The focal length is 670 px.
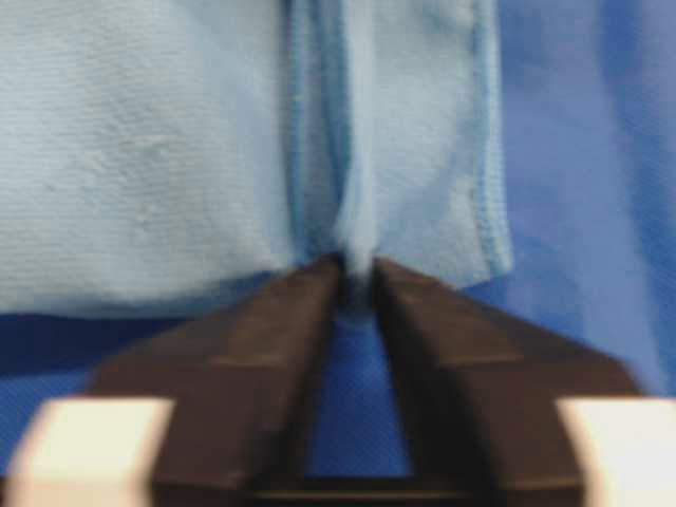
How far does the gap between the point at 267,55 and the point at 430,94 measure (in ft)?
0.145

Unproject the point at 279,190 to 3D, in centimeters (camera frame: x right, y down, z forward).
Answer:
(-1.2, -1.5, 17.1)

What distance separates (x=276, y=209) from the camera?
0.553 ft

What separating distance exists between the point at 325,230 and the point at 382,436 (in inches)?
2.06

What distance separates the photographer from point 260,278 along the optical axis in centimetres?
16.3

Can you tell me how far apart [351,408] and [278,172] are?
62 millimetres

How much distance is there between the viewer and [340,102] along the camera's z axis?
17.1cm

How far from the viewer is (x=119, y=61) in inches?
6.36

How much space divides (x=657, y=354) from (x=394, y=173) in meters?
0.078

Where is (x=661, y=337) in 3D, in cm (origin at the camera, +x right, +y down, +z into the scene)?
(8.2, 2.2, 16.4)

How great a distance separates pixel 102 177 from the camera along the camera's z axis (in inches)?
6.42

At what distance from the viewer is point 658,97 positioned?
17.9cm

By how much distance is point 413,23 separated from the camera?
7.07 inches

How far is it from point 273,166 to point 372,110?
30mm

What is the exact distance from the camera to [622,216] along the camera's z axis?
6.76 inches

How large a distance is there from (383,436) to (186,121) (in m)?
0.090

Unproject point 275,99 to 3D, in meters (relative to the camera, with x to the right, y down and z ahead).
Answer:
(-0.013, -0.039, 0.175)

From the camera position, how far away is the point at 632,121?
0.178 metres
